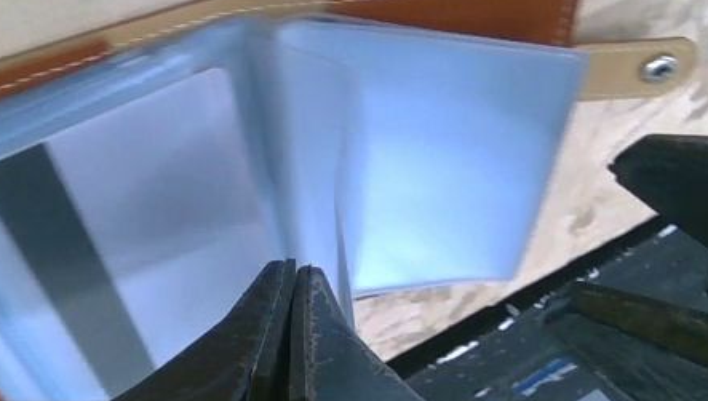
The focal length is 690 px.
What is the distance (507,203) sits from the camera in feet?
0.57

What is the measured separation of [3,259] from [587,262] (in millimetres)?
233

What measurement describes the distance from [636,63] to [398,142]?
82 mm

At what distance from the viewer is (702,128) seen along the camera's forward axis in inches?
10.72

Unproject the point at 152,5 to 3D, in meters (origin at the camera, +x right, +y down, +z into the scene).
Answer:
(-0.037, -0.036, 0.124)

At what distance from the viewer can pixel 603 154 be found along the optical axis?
24.4 cm

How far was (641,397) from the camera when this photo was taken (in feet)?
0.37

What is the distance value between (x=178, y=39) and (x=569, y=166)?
6.12 inches

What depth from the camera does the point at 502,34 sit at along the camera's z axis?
159 mm

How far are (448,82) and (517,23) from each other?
2.7cm

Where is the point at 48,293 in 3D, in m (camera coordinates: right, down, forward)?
(-0.062, 0.019, 0.138)

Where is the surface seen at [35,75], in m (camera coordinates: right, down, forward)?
(-0.056, -0.022, 0.118)

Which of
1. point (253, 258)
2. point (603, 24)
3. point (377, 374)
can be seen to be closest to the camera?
point (377, 374)

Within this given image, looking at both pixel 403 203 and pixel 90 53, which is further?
pixel 403 203

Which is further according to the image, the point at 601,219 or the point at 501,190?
the point at 601,219

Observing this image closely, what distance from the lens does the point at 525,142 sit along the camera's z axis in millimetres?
161

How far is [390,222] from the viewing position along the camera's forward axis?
16.9 cm

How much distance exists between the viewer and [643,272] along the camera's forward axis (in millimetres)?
317

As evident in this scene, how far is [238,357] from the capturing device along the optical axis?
9.2 cm

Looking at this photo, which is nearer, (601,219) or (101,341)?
(101,341)

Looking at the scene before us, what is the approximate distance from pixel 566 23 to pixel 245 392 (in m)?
0.12

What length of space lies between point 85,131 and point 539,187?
109mm

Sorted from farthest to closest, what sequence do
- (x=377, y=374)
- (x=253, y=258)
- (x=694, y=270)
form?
(x=694, y=270) → (x=253, y=258) → (x=377, y=374)
